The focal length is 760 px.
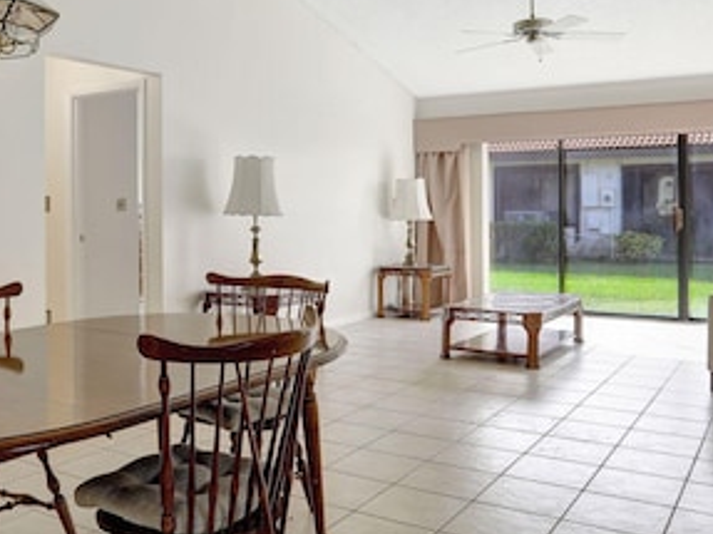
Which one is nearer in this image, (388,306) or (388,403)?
(388,403)

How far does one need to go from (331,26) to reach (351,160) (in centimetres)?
126

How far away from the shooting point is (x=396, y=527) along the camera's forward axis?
274 cm

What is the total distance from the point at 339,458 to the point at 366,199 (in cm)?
436

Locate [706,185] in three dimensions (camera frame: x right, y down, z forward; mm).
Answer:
(3301, -808, 7643)

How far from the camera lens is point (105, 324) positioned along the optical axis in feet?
8.80

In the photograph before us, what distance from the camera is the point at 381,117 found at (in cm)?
775

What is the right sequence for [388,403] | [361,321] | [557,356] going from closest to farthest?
[388,403]
[557,356]
[361,321]

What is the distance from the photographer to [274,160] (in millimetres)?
5833

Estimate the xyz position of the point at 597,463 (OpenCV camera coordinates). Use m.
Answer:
(1.02, 0.83, 3.48)

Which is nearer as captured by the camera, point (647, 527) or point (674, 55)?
point (647, 527)

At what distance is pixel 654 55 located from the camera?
670cm

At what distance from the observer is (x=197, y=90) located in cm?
515

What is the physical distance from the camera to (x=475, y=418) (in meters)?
4.14

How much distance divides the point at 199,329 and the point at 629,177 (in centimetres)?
636

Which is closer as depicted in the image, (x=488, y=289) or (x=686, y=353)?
(x=686, y=353)

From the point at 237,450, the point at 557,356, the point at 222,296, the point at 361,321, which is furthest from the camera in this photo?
the point at 361,321

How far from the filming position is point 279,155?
610 cm

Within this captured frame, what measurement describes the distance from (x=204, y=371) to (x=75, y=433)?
536mm

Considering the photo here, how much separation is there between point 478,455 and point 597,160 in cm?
524

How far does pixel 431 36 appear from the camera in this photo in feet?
21.8

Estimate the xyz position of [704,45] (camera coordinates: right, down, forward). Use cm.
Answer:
(280, -182, 643)

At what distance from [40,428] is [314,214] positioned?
5.21m
